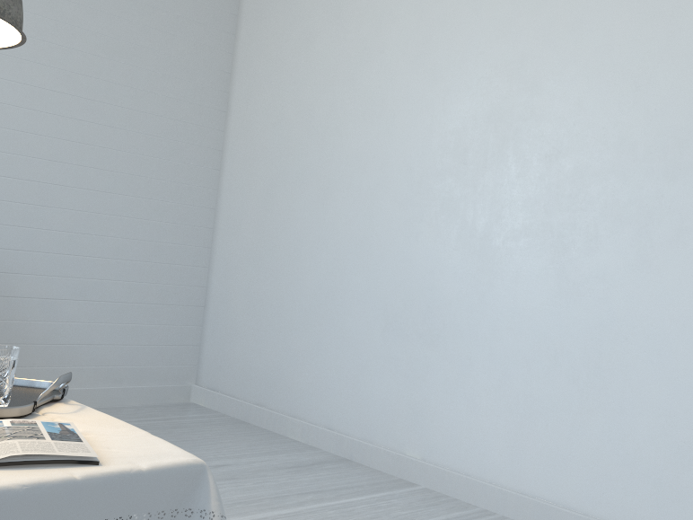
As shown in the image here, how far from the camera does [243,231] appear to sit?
5.79 m

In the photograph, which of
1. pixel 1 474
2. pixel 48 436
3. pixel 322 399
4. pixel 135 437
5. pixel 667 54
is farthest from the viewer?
pixel 322 399

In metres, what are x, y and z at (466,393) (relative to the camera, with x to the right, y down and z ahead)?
(0.63, 0.71, 4.18)

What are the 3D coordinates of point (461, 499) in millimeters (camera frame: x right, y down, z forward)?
(599, 1244, 4110)

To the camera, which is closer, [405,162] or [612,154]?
[612,154]

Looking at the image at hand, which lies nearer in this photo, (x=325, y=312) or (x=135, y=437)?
(x=135, y=437)

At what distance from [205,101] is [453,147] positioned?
92.0 inches

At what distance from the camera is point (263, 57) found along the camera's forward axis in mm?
5793

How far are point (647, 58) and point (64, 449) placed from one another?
3.06 metres

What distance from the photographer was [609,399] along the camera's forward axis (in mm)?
3572

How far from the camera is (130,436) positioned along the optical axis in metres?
1.85

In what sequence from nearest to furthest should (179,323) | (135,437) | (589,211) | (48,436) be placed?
(48,436)
(135,437)
(589,211)
(179,323)

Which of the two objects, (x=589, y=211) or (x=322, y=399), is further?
(x=322, y=399)

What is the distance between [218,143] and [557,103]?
9.66ft

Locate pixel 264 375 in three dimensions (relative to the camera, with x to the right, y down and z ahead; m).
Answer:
(-0.56, 0.79, 5.46)

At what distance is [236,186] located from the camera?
5.90 meters

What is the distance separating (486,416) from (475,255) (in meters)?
0.84

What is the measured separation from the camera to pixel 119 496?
1.53 m

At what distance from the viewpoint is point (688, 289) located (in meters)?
3.34

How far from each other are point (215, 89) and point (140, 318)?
1.78 metres

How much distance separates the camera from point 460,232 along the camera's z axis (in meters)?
4.30

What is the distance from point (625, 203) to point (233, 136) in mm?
3259

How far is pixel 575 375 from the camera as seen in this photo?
3.71 metres
